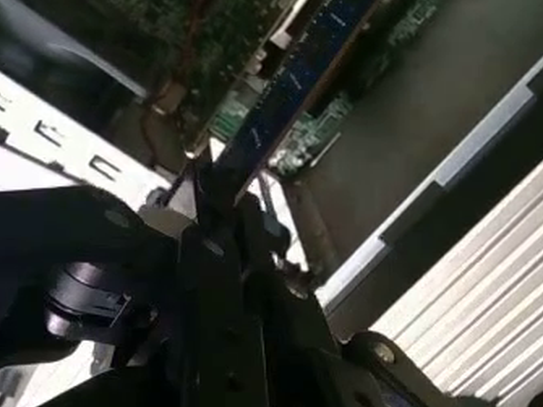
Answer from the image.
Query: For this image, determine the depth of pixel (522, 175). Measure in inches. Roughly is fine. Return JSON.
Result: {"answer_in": 10}
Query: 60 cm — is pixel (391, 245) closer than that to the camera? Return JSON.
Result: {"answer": true}
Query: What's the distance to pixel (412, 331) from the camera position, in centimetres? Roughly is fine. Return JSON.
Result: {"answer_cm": 50}
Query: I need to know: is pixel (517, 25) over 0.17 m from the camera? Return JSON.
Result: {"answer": true}
